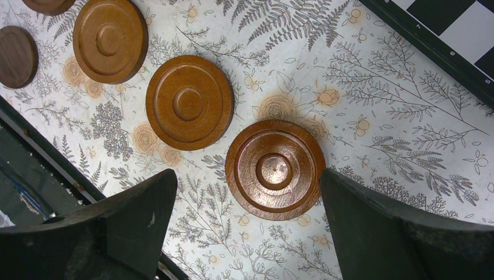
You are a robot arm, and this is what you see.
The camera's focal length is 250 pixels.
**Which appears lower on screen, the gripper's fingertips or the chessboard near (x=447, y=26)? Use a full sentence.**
In the frame, the gripper's fingertips appear lower than the chessboard near (x=447, y=26).

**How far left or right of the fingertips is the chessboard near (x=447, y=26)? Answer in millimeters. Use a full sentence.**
The sideways correction needed to align the end effector with the chessboard near (x=447, y=26) is 166 mm to the right.

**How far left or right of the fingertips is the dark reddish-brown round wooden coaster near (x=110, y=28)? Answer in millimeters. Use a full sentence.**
The sideways correction needed to align the end effector with the dark reddish-brown round wooden coaster near (x=110, y=28) is 176 mm to the left.

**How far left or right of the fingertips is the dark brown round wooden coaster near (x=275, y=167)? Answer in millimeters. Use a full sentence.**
The sideways correction needed to align the end effector with the dark brown round wooden coaster near (x=275, y=167) is 29 mm to the right.

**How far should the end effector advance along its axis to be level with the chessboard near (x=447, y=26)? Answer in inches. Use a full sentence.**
Depth-wise, along the approach, the chessboard near (x=447, y=26) lies in front of the fingers by 5.0 in.

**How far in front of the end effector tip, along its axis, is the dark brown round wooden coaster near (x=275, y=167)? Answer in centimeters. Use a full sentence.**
Along the tool axis, the dark brown round wooden coaster near (x=275, y=167) sits beyond the tool tip by 7.3 cm.

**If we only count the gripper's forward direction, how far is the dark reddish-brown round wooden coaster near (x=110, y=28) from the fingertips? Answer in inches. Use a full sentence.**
Measured along the approach axis, the fingertips are short of the dark reddish-brown round wooden coaster near (x=110, y=28) by 9.1 in.

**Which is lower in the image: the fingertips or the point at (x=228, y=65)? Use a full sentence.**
The fingertips are lower in the image.

